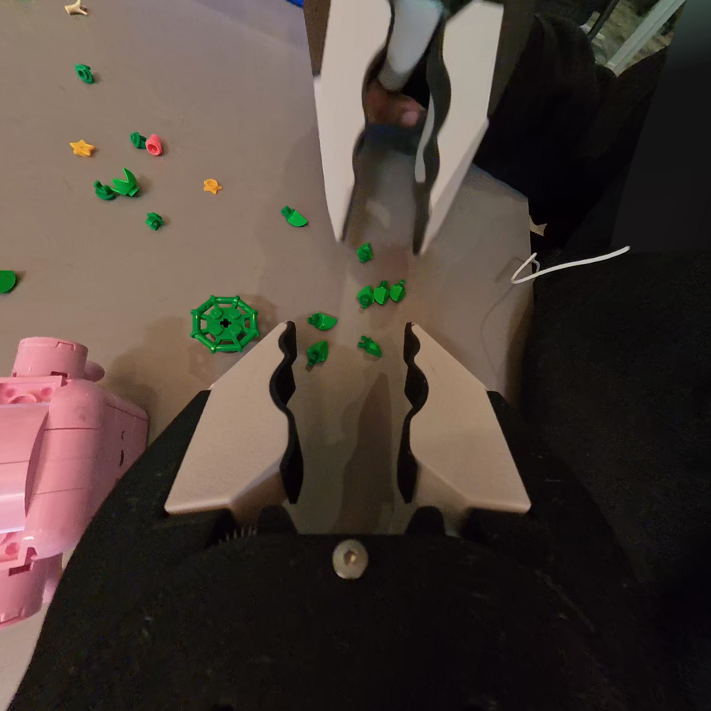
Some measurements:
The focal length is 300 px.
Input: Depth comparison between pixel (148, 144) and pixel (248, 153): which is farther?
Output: pixel (248, 153)
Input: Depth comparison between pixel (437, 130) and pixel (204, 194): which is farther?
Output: pixel (204, 194)
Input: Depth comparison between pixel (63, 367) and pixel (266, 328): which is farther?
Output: pixel (266, 328)
